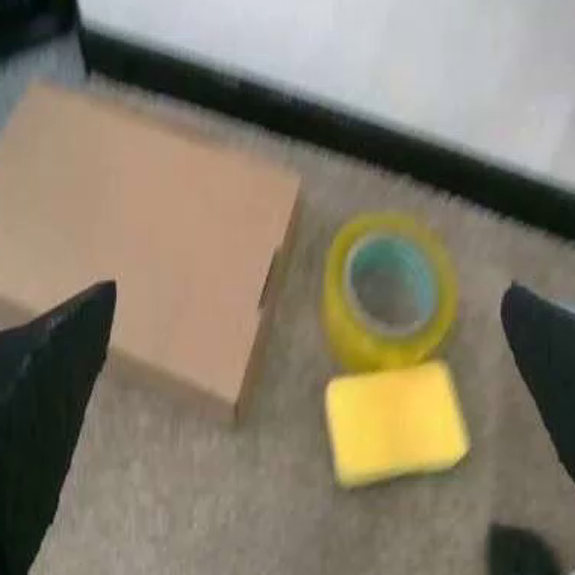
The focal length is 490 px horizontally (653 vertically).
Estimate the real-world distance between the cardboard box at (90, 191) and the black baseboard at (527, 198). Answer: 17.2 in
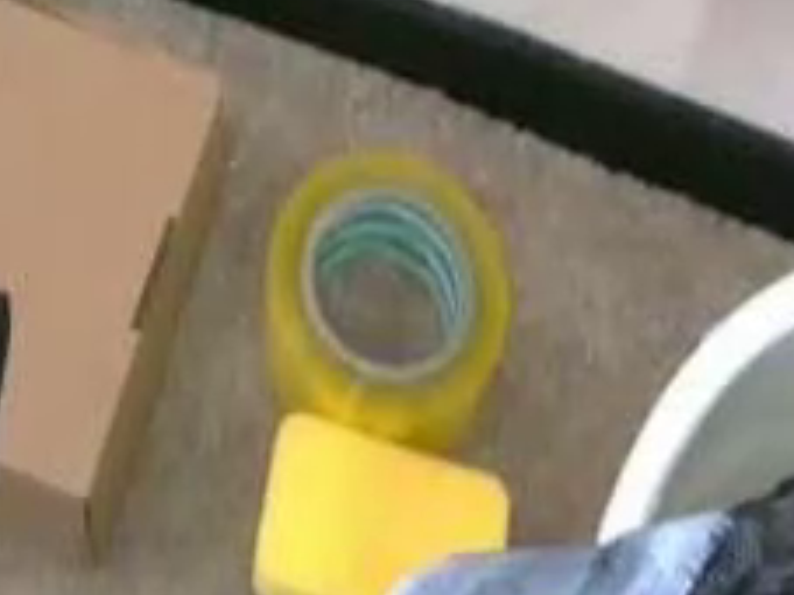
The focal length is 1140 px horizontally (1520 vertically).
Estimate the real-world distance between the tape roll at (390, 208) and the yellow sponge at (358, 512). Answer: 4.8 in
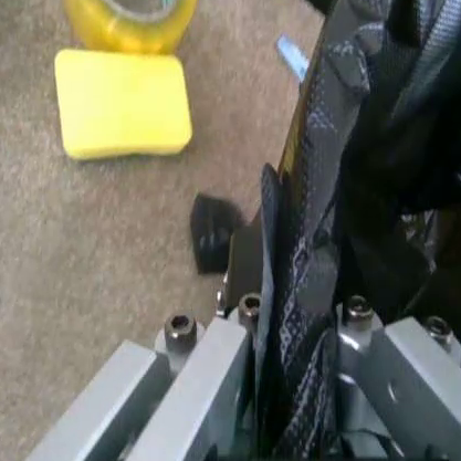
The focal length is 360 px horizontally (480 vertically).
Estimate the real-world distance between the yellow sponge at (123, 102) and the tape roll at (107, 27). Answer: 1.9 in
